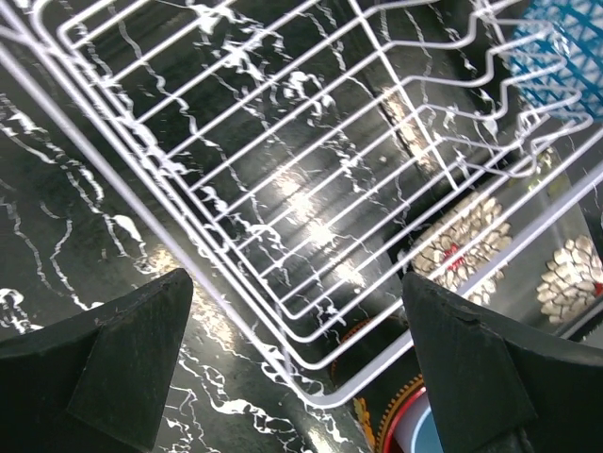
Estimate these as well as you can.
How far does the arm still need to advance before the fingertips are even with the light blue cup seen at (577, 18)? [cm]
22.8 cm

Which side of the fingers is the light blue cup seen at (577, 18) on, and how far over? [cm]
right 21.3 cm

